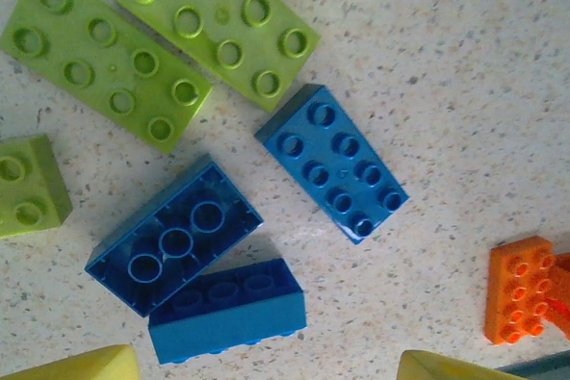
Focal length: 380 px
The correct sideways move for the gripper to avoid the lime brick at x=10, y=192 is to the right.
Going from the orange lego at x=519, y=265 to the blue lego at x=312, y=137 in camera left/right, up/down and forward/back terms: 0.123 m left, 0.055 m up and 0.060 m back.
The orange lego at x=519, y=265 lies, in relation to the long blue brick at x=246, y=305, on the right side of it in the image.
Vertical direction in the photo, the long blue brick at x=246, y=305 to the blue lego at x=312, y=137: up.
